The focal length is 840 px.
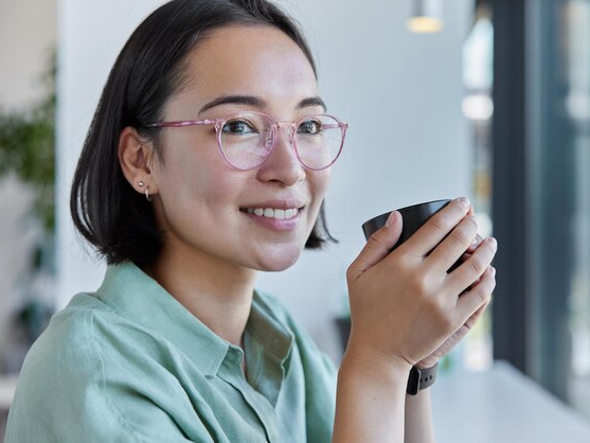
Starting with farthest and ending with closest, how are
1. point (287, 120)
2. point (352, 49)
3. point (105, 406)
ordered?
point (352, 49) → point (287, 120) → point (105, 406)

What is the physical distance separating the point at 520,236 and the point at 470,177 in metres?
0.65

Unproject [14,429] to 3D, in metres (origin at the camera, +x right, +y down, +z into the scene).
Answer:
(-0.26, 0.19, 0.77)

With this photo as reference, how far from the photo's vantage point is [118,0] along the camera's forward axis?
6.25 feet

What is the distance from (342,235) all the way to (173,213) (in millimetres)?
1339

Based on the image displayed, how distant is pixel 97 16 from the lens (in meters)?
1.89

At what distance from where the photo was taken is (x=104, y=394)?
0.72 metres

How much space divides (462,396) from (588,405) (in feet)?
1.72

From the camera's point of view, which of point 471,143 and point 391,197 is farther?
point 471,143

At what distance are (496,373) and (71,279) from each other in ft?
4.25

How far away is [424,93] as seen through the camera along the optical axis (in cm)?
232

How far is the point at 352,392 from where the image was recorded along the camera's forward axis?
80 centimetres

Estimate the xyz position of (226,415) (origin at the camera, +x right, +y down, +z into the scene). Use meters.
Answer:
(-0.07, 0.19, 0.84)

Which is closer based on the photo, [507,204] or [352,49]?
[352,49]

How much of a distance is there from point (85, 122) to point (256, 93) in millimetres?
1090

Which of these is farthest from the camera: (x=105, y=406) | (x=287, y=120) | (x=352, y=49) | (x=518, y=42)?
(x=518, y=42)

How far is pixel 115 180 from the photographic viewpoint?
97cm

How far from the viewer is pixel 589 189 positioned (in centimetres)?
243

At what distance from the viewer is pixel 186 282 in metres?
0.93

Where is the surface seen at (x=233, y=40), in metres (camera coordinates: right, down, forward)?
(-0.06, -0.19, 0.88)

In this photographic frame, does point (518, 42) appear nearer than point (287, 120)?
No

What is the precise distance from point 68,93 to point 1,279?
2822 mm

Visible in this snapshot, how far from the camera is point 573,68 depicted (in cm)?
255
